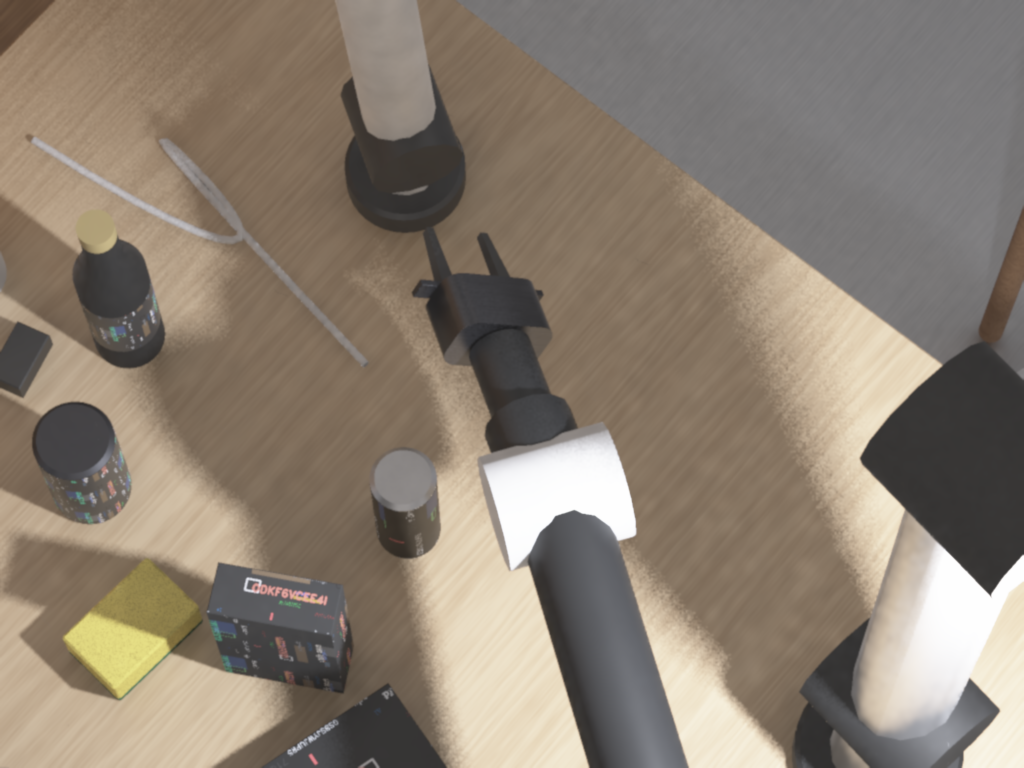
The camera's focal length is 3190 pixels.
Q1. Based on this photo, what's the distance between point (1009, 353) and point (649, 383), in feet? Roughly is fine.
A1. 4

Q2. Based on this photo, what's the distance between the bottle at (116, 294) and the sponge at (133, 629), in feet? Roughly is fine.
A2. 1

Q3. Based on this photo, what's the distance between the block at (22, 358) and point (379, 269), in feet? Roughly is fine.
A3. 1

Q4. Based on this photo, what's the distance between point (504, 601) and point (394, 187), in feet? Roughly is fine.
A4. 1

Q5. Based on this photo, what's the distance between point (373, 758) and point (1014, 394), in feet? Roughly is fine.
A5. 3

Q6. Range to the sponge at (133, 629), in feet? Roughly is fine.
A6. 8

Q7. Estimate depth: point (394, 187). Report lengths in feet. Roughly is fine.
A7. 9

